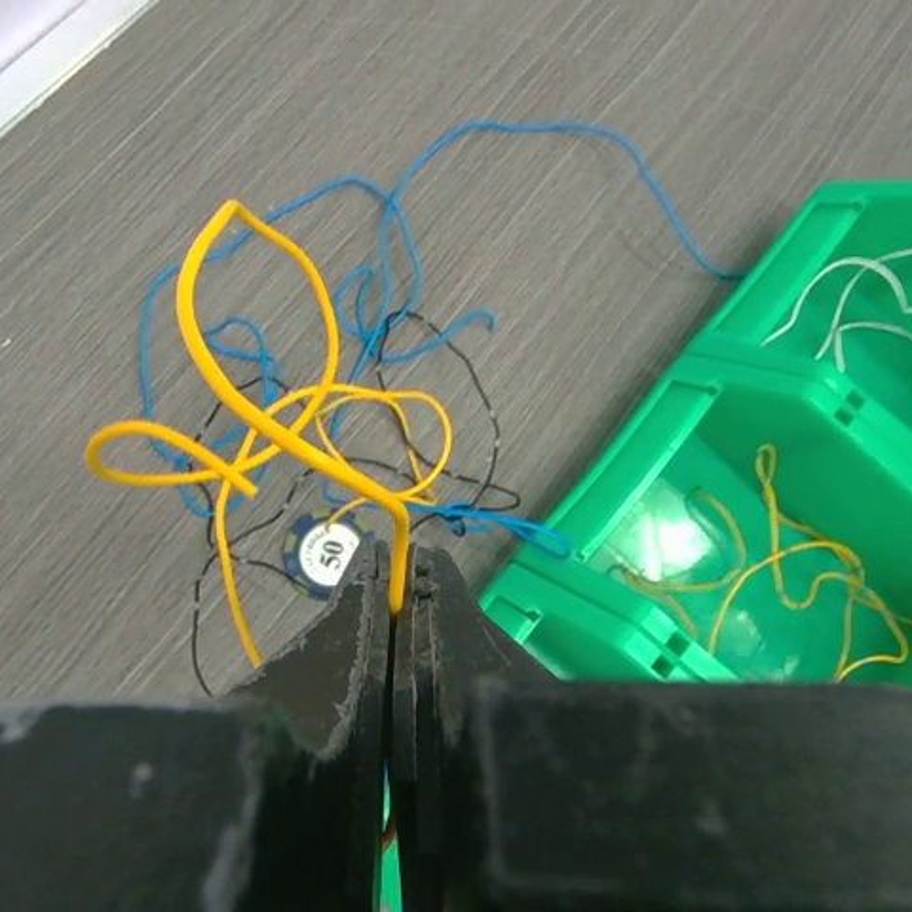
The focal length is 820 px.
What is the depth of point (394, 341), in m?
0.376
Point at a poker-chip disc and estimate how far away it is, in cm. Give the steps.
Location: (318, 542)
Edge pixels: (298, 579), (338, 517)
Span in the image = sqrt((338 - 298)^2 + (579 - 517)^2) = 74 px
Real span: about 3.1 cm
Distance from the camera = focal length * real span / span in the image = 820 * 3.1 / 74 = 34.4 cm
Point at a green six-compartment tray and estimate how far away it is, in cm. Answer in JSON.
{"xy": [760, 394], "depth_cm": 32.6}
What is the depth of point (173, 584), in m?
0.339
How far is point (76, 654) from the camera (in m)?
0.328
